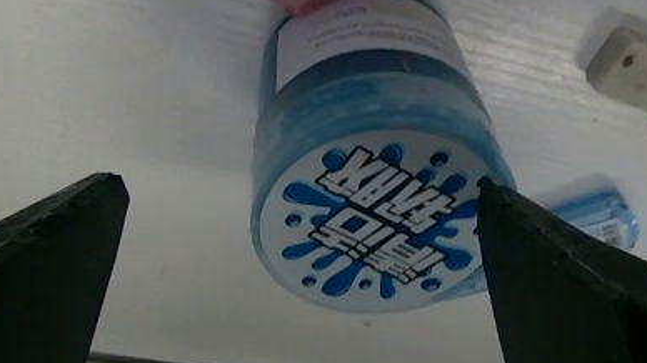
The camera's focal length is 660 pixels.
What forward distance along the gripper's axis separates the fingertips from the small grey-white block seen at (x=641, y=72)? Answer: 5.9 cm.
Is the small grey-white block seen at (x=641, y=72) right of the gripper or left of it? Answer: Right.
